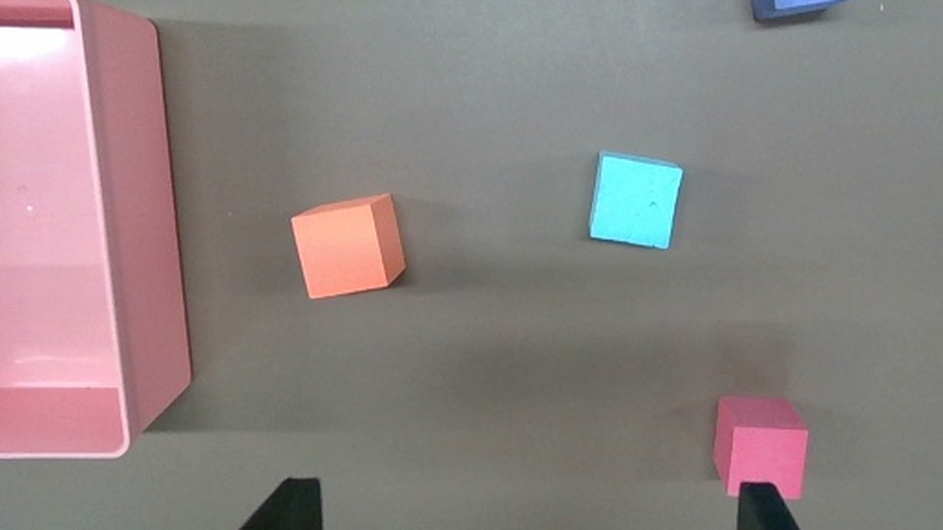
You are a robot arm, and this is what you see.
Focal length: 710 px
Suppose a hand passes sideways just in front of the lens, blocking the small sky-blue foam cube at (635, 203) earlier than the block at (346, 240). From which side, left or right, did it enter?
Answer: Right
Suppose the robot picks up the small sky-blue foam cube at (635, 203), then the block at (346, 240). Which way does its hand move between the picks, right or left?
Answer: Left
